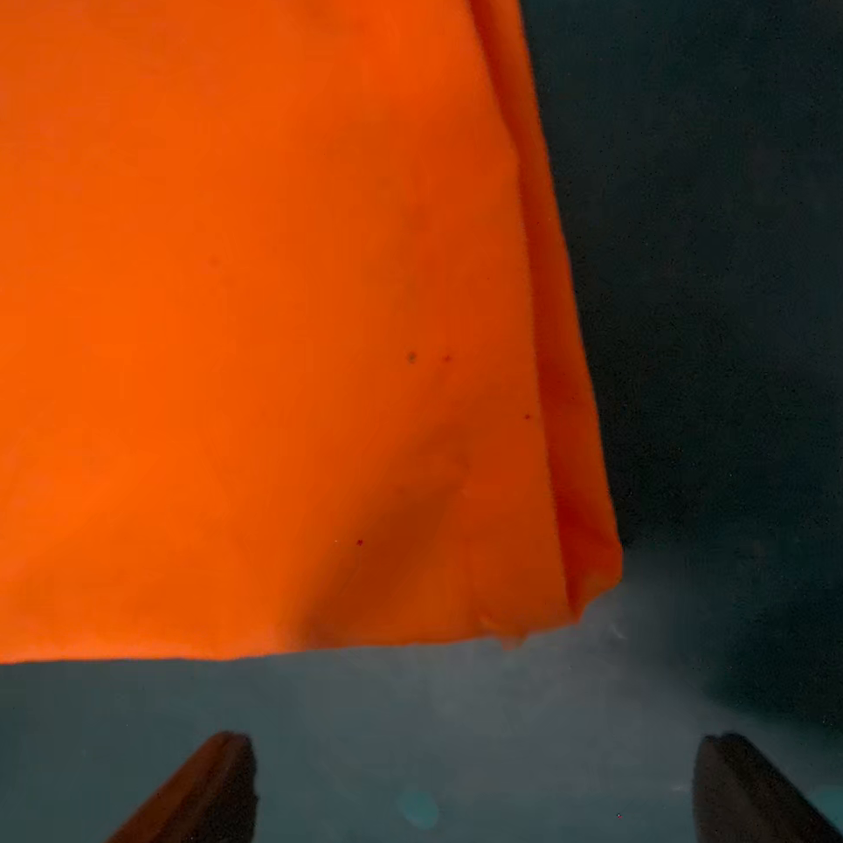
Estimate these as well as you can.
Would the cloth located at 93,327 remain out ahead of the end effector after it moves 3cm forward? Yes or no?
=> Yes.
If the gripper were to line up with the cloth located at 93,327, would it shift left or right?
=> Left, I think.
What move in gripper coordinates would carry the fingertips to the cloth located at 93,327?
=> Move 6.6cm to the left, 5.8cm up and 4.2cm forward.
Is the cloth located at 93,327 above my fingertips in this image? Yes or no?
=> Yes.
